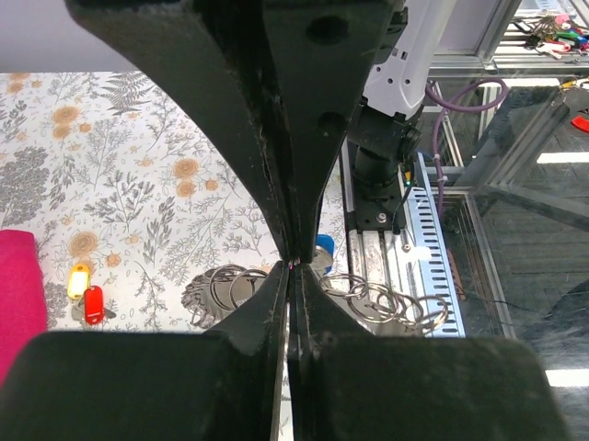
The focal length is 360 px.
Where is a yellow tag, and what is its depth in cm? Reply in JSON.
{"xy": [78, 284], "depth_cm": 45.8}
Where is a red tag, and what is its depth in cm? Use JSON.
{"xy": [93, 294], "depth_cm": 44.7}
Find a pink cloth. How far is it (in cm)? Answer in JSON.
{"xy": [23, 311], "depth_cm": 42.9}
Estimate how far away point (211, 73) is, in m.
0.071
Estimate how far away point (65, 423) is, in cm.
2.9
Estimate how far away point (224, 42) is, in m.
0.064
